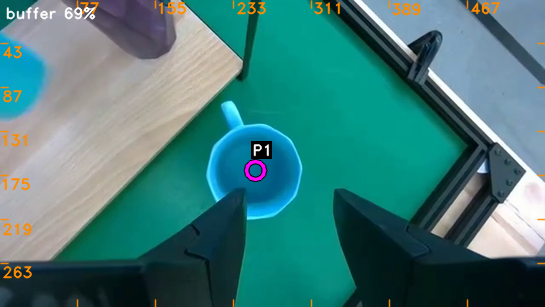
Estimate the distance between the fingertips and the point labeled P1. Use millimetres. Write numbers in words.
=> two hundred forty-one millimetres
